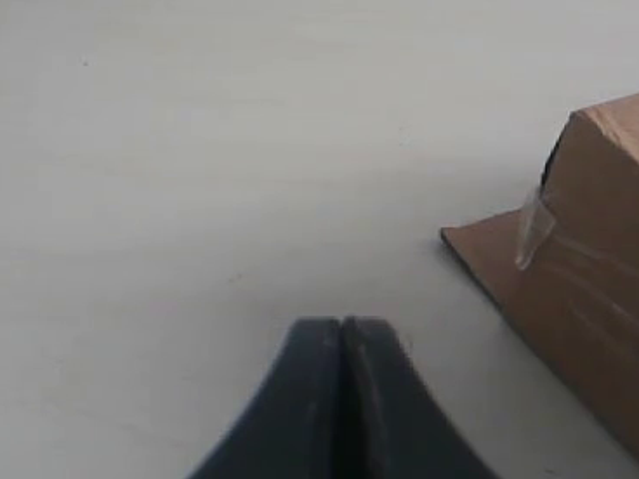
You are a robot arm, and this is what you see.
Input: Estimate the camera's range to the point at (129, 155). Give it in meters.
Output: About 0.444 m.
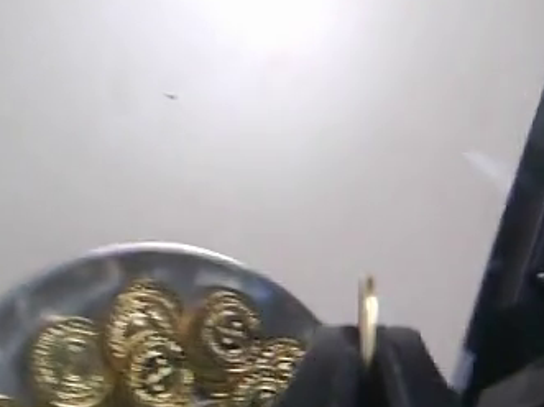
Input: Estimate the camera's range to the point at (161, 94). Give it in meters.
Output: About 0.398 m.
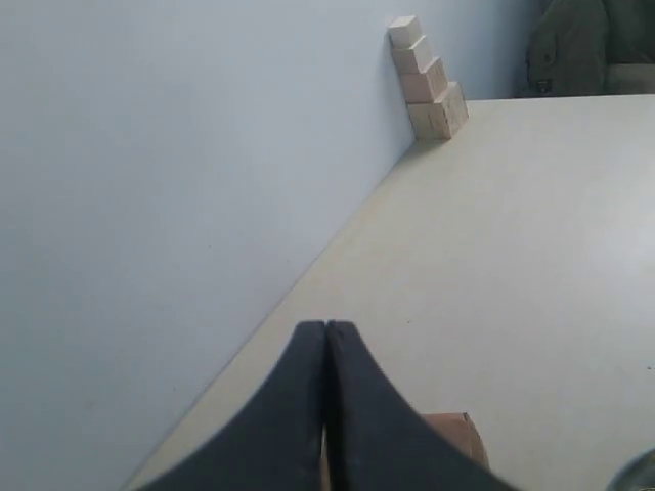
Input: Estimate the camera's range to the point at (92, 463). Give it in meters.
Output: About 0.618 m.
